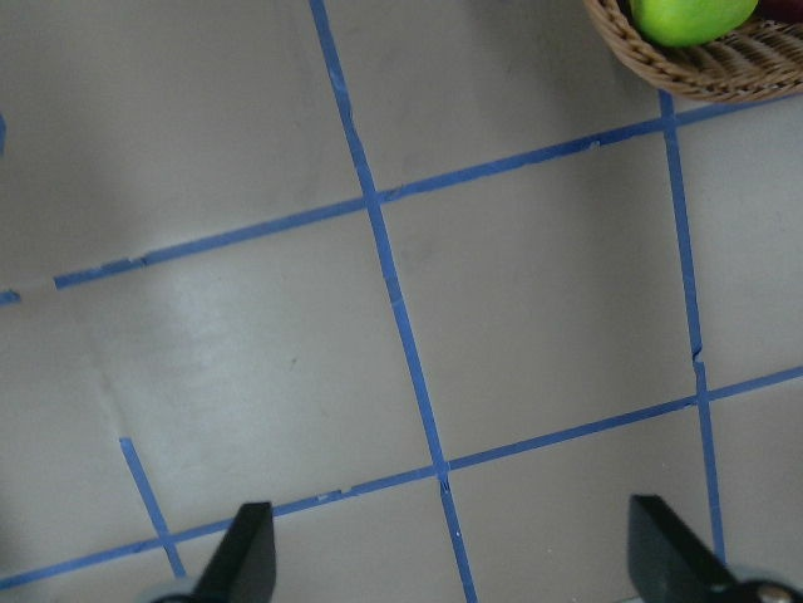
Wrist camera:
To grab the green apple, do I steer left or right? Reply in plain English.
Relative to the gripper, the green apple is on the right.

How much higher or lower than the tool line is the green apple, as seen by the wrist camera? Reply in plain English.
In the gripper's frame, the green apple sits relative to its pointing line, up or down, at 8.3 inches up.

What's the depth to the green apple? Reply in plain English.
Measured from the camera, the green apple is 14.5 inches away.

